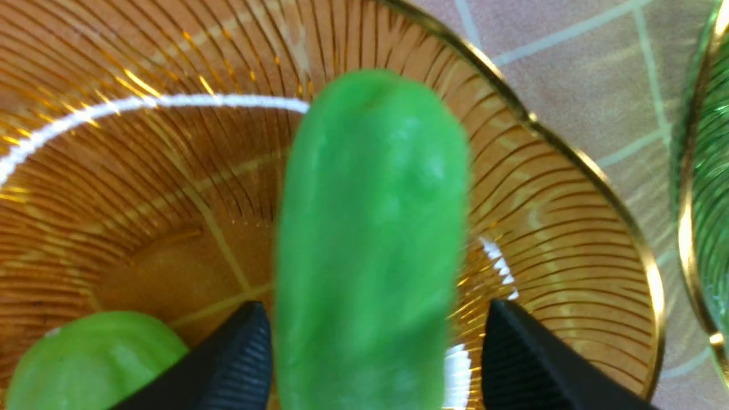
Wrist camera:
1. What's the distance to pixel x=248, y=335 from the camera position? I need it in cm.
9.8 cm.
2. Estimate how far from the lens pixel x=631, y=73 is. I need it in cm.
16.6 cm.
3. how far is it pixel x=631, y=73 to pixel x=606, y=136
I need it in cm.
2.1 cm.
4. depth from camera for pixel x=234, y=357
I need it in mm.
90 mm.
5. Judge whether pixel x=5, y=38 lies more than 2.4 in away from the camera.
Yep.
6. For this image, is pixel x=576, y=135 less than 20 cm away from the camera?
Yep.
